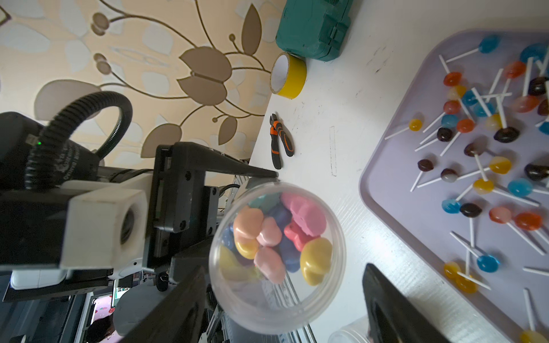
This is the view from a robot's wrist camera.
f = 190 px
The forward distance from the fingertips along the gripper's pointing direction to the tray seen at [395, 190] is 0.159 m.
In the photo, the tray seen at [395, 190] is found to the right of the gripper.
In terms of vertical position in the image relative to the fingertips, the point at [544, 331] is further down.
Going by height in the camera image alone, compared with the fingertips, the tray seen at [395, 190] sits higher.
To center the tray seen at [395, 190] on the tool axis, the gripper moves 0.155 m right and 0.054 m down.
